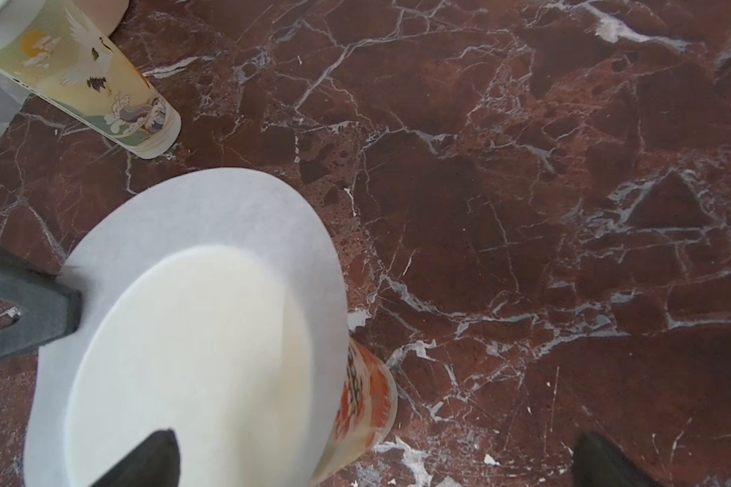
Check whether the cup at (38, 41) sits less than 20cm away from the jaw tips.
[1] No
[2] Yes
1
